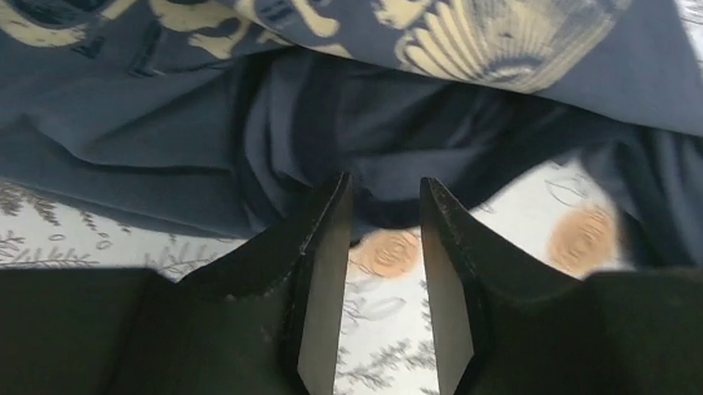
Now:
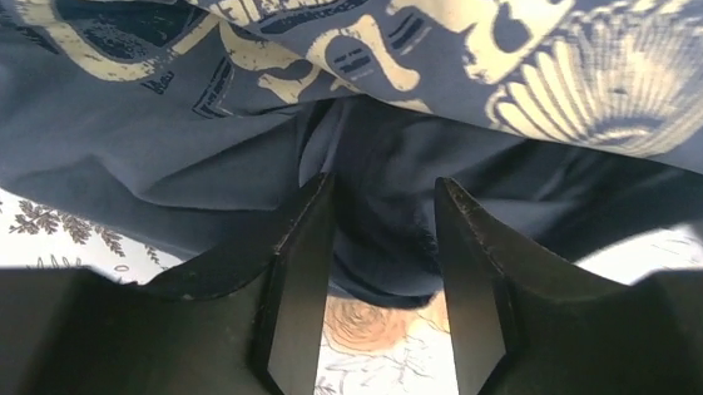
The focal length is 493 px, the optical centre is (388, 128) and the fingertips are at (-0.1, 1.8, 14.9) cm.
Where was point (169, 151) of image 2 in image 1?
[105, 110]
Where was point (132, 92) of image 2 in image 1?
[62, 57]
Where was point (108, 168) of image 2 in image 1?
[43, 131]
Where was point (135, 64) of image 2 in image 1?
[65, 30]
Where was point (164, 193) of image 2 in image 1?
[102, 152]
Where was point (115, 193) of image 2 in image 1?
[50, 157]
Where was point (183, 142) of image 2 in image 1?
[118, 101]
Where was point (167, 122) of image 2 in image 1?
[101, 82]
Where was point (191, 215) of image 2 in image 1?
[129, 173]
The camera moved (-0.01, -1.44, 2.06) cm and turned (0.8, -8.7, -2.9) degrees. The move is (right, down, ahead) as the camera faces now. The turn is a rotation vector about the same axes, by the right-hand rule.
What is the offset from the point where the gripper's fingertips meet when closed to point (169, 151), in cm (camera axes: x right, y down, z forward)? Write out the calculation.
Match in image 1: (105, 110)
Lens distortion: small
Without the rotation = (105, 110) rotated by (-0.8, 8.7, 2.9) degrees = (198, 106)
Disparity in y = 106 - 151 = -45 px
Pixels from centre = 106 - 128 = -22 px
Depth = (focal length * move down - pixels from centre * move ahead) / disparity = (493 * (-1.44) - (-22) * 2.06) / (-45) = (-709.92 - (-45.32)) / (-45) = -664.6 / (-45) = 14.8 cm
Right of the camera = (x - centre x) * depth / focal length = (169 - 388) * 14.8 / 493 = -6.6 cm
Down from the camera = (y - centre y) * depth / focal length = (151 - 128) * 14.8 / 493 = 0.7 cm
From the fingertips = (right, down, depth) - fingertips = (-6.6, 0.7, 14.8) - (-0.1, 1.8, 14.9) = (-6.5, -1.1, -0.1) cm
Between the fingers? no
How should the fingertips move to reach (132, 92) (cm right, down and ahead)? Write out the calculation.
Match in image 1: (62, 57)
Lens distortion: small
Without the rotation = (62, 57) rotated by (-0.8, 8.7, 2.9) degrees = (164, 56)
Disparity in y = 56 - 92 = -36 px
Pixels from centre = 56 - 128 = -72 px
Depth = (focal length * move down - pixels from centre * move ahead) / disparity = (493 * (-1.44) - (-72) * 2.06) / (-36) = (-709.92 - (-148.32)) / (-36) = -561.6 / (-36) = 15.6 cm
Right of the camera = (x - centre x) * depth / focal length = (132 - 388) * 15.6 / 493 = -8.1 cm
Down from the camera = (y - centre y) * depth / focal length = (92 - 128) * 15.6 / 493 = -1.1 cm
From the fingertips = (right, down, depth) - fingertips = (-8.1, -1.1, 15.6) - (-0.1, 1.8, 14.9) = (-8.0, -2.9, 0.7) cm
Between the fingers? no
